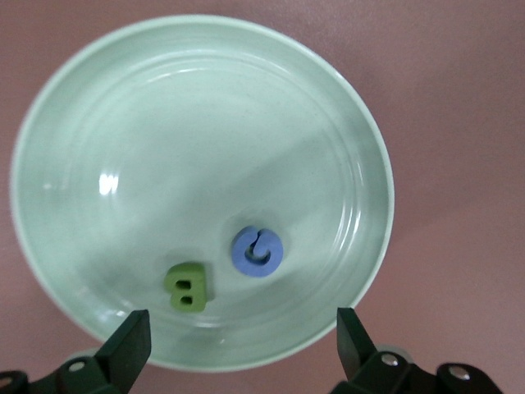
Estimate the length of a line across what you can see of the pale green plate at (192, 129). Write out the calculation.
Physical size: about 19.3 cm
Opposite edges: (29, 112), (377, 271)
Size in the image = sqrt((377 - 29)^2 + (271 - 112)^2) = 383 px
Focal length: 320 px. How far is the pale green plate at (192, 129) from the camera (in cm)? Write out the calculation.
Distance = focal length * physical size / size in the image = 320 * 19.3 / 383 = 16.1 cm
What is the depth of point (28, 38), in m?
0.161
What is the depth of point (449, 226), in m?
0.203
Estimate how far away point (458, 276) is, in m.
0.216
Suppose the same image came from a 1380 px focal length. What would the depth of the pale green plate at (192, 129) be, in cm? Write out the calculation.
Distance = focal length * physical size / size in the image = 1380 * 19.3 / 383 = 69.5 cm
